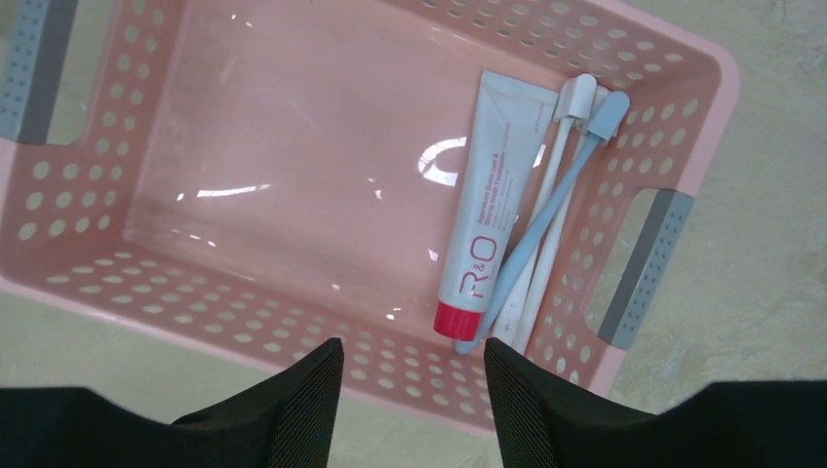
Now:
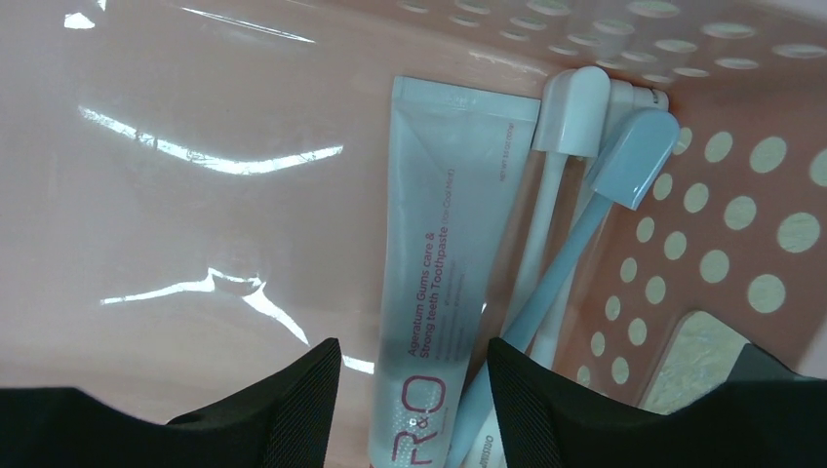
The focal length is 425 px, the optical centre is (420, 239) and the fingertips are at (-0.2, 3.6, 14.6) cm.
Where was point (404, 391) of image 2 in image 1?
[472, 245]
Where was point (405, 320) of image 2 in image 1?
[477, 201]
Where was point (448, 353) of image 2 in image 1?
[500, 224]
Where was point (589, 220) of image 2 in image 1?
[584, 153]
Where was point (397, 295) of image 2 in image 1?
[473, 186]
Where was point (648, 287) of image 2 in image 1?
[614, 190]
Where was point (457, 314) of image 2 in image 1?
[507, 201]
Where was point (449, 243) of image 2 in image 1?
[505, 161]
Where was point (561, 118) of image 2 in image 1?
[570, 98]
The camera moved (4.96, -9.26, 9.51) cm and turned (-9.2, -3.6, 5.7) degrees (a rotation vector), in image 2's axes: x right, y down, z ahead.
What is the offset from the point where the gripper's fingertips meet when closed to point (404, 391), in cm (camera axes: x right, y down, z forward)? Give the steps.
Same point in image 1: (472, 245)
Lens distortion: small
With the camera's turn undone = (472, 245) rotated by (9.2, 3.6, -5.7) degrees = (497, 169)
Shift in y = 169 - 391 = -222 px
Pixels from centre = 169 - 239 = -70 px
Depth = (focal length * move down - pixels from centre * move ahead) / shift = (425 * (-9.26) - (-70) * 9.51) / (-222) = (-3935.5 - (-665.7)) / (-222) = -3269.8 / (-222) = 14.7 cm
Right of the camera = (x - centre x) * depth / focal length = (404 - 420) * 14.7 / 425 = -0.6 cm
Down from the camera = (y - centre y) * depth / focal length = (391 - 239) * 14.7 / 425 = 5.3 cm
Offset = (right, down, depth) - fingertips = (-0.6, 5.3, 14.7) - (-0.2, 3.6, 14.6) = (-0.4, 1.7, 0.1) cm
Between the fingers? maybe
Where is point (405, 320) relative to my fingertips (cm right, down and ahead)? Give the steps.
Same point in image 1: (477, 201)
Lens distortion: small
With the camera's turn undone = (477, 201) rotated by (9.2, 3.6, -5.7) degrees = (499, 123)
Shift in y = 123 - 320 = -197 px
Pixels from centre = 123 - 239 = -116 px
Depth = (focal length * move down - pixels from centre * move ahead) / shift = (425 * (-9.26) - (-116) * 9.51) / (-197) = (-3935.5 - (-1103.16)) / (-197) = -2832.34 / (-197) = 14.4 cm
Right of the camera = (x - centre x) * depth / focal length = (405 - 420) * 14.4 / 425 = -0.5 cm
Down from the camera = (y - centre y) * depth / focal length = (320 - 239) * 14.4 / 425 = 2.7 cm
Offset = (right, down, depth) - fingertips = (-0.5, 2.7, 14.4) - (-0.2, 3.6, 14.6) = (-0.3, -0.9, -0.2) cm
Between the fingers? yes
